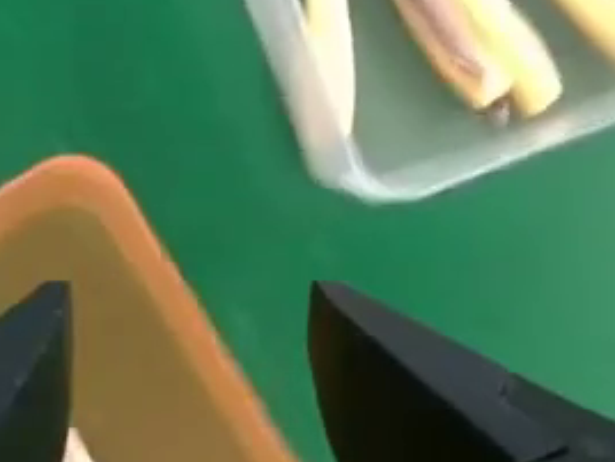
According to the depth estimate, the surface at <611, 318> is 35.9 centimeters from the camera.
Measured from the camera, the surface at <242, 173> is 31.6 centimeters away.
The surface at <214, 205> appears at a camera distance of 31.2 centimeters.
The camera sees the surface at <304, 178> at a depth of 32.4 centimeters.
